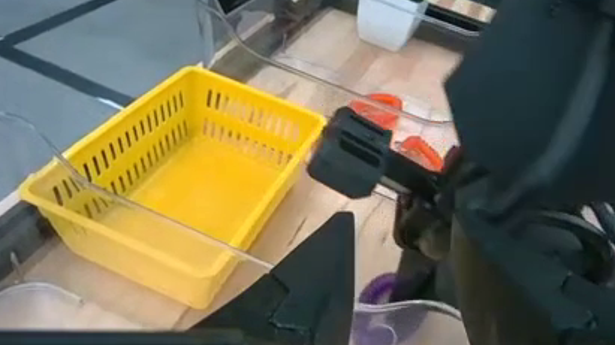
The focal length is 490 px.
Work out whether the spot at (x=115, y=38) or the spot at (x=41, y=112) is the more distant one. spot at (x=115, y=38)
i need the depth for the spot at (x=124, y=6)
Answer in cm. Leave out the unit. 242
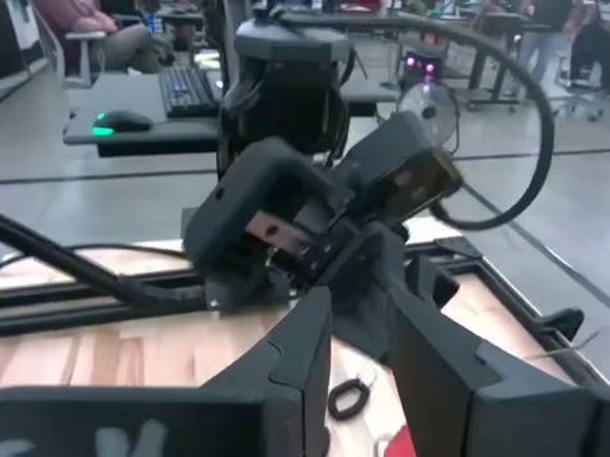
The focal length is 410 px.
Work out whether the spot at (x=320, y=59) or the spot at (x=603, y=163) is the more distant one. spot at (x=603, y=163)
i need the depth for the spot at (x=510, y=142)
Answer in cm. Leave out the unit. 375
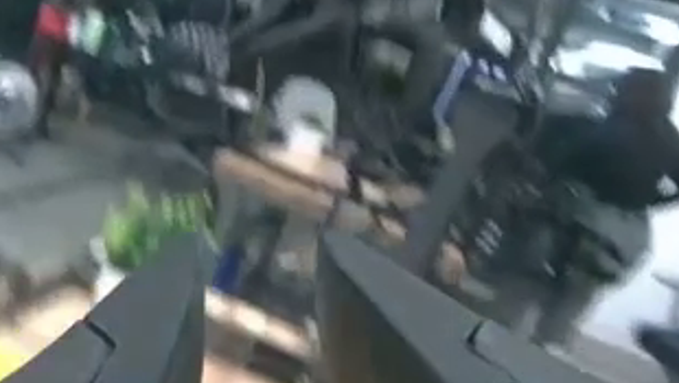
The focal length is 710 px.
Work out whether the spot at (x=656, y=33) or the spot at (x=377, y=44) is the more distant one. spot at (x=656, y=33)
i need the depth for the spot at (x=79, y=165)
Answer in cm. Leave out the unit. 481
